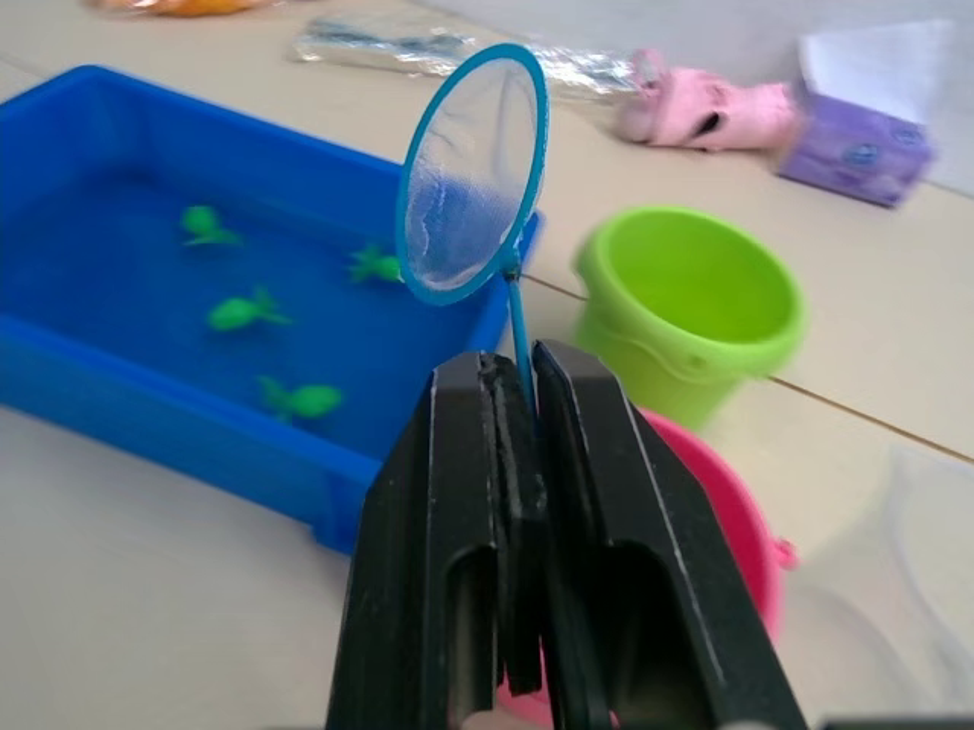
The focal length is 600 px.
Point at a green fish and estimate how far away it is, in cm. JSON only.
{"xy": [238, 312], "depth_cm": 30.2}
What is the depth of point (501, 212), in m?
0.170
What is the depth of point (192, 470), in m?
0.250
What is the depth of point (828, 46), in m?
0.577
